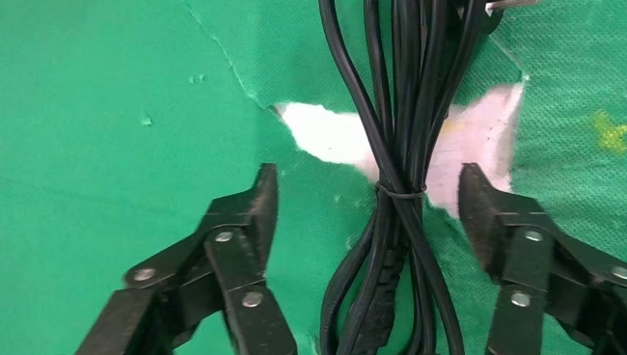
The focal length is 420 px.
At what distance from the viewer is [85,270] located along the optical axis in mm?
279

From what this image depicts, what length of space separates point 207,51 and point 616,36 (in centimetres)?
17.8

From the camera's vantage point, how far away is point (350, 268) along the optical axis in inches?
7.01

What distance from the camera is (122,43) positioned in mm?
234

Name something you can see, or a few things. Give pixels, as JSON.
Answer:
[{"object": "power cord", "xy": [398, 103]}]

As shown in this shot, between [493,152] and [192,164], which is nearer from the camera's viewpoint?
[493,152]

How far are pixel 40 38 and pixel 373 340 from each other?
0.254 m

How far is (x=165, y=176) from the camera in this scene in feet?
0.784

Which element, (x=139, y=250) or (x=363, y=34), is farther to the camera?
(x=139, y=250)

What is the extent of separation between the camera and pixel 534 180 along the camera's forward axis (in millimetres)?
163

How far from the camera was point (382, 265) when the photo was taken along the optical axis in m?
0.166

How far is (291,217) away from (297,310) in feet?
0.160

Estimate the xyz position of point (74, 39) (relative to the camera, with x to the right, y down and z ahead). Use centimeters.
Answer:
(-13.6, -8.0, 24.7)

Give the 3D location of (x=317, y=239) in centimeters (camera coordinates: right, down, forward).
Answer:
(0.3, 3.0, 20.4)

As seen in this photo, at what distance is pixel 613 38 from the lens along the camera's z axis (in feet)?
0.473

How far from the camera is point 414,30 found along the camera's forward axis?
5.50 inches

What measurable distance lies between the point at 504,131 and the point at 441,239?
53mm

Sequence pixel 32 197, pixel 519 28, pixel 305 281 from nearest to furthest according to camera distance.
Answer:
pixel 519 28 → pixel 305 281 → pixel 32 197
